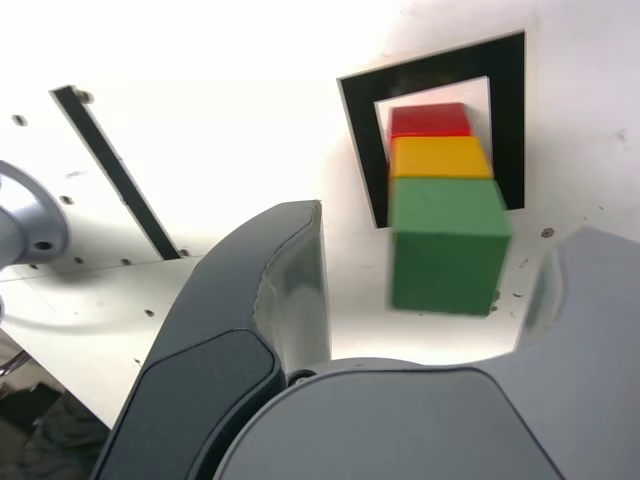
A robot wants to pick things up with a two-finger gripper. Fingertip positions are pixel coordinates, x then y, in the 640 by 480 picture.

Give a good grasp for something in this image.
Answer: [[363, 229], [521, 227]]

